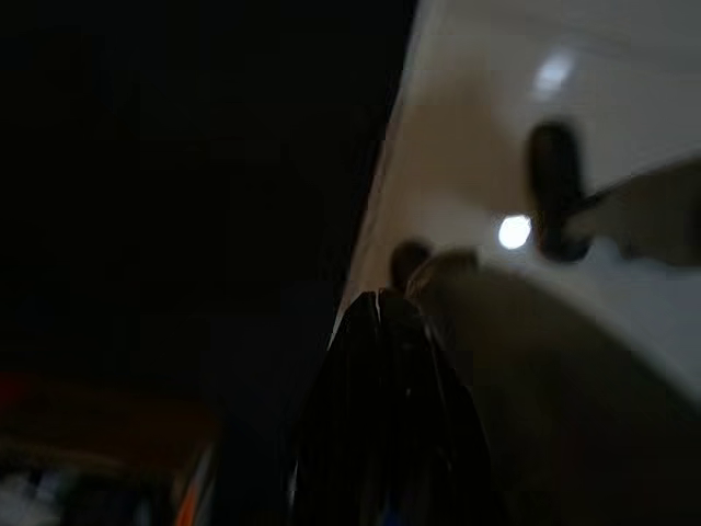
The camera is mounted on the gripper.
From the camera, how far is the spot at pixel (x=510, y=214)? That's 57.2 cm.
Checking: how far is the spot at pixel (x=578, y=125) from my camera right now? I'd estimate 55.9 cm.
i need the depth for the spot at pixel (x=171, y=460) The spot at pixel (x=171, y=460) sits about 41.5 cm away.
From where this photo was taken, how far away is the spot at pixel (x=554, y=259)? It's roughly 58.6 cm from the lens.
